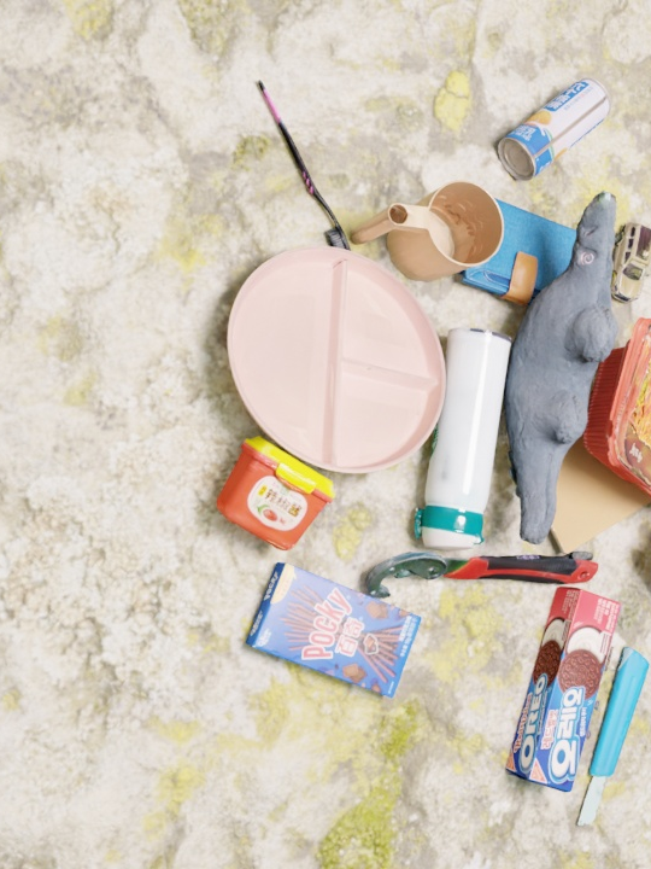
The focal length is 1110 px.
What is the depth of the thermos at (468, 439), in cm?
112.8
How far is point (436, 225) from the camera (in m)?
1.056
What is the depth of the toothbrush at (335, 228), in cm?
109.1
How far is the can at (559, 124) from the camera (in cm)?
120.8
